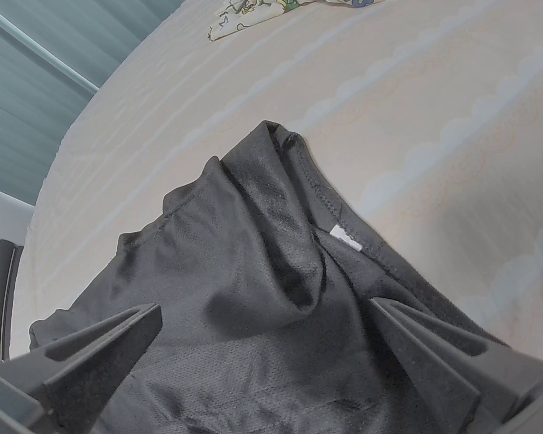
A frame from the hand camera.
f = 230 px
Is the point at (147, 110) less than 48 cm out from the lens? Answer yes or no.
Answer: yes
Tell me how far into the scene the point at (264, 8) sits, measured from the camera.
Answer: 24.1 cm
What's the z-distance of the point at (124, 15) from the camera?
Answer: 85.8 cm
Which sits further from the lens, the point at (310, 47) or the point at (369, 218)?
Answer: the point at (310, 47)
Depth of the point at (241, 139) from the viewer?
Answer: 18.4 cm
